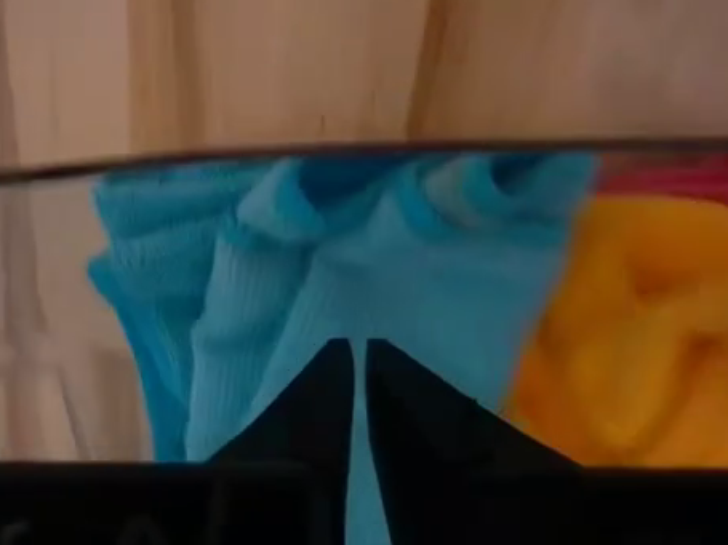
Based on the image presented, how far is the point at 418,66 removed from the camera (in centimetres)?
16.0

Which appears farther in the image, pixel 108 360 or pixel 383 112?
pixel 108 360

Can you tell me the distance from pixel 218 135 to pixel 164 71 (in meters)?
0.03

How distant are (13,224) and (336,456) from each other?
0.611 ft

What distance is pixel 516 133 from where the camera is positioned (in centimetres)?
16.5

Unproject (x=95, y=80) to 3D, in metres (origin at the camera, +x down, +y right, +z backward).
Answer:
(-0.065, -0.091, -0.167)

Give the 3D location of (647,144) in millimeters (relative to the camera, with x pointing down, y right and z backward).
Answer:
(-39, 85, -164)

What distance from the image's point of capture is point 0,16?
162 millimetres

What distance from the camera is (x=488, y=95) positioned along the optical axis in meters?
0.16

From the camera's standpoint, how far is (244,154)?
0.566ft

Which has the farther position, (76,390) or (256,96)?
(76,390)

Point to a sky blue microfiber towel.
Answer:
(285,291)

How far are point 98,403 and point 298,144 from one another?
0.469ft

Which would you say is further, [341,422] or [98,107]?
[98,107]

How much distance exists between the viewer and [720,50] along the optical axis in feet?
0.51

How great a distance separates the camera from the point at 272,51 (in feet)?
0.53

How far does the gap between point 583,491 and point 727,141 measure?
0.534 feet

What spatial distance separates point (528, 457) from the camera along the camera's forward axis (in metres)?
0.06
